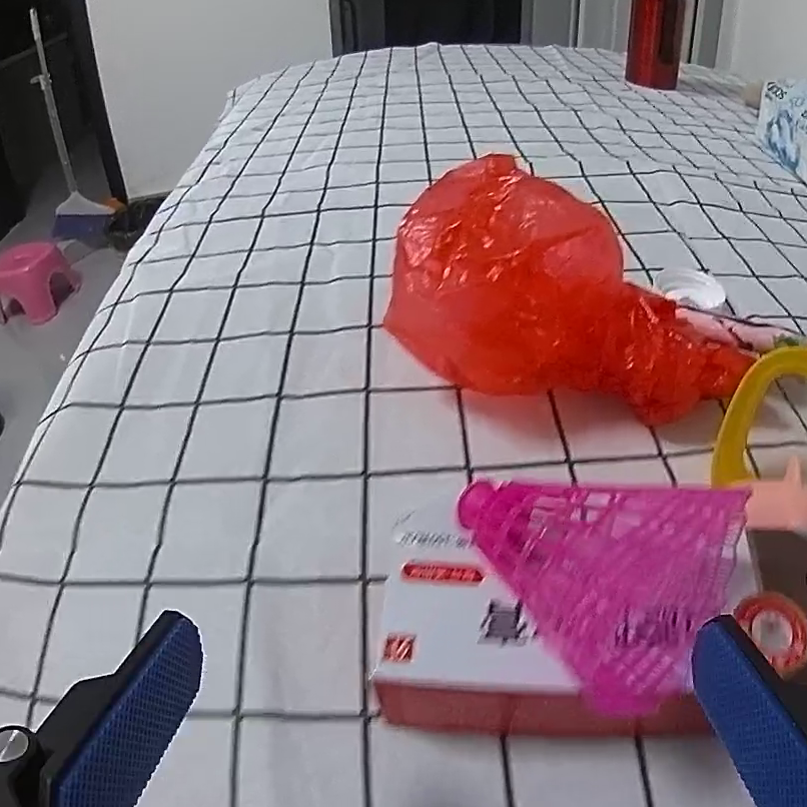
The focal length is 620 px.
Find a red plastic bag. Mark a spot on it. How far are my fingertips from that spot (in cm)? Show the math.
Where the fingertips would meet: at (448, 605), depth ≈ 13.1 cm
Red plastic bag: at (517, 286), depth ≈ 20.6 cm
Forward = object depth - fingertip depth = 20.6 - 13.1 = 7.5 cm
Right of the fingertips ≈ 2.4 cm
Down from the fingertips ≈ -8.9 cm
Straight-line distance = √(forward² + right² + down²) = √(7.5² + 2.4² + (-8.9)²) = 11.9 cm
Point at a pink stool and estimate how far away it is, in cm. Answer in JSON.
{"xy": [31, 282], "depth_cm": 157.2}
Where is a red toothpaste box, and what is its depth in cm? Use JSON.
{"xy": [457, 644], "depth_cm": 14.6}
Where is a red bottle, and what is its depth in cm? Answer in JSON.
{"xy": [657, 21], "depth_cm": 62.0}
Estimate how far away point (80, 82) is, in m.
1.745
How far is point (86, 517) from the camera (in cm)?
21.4
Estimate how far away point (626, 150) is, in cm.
48.4
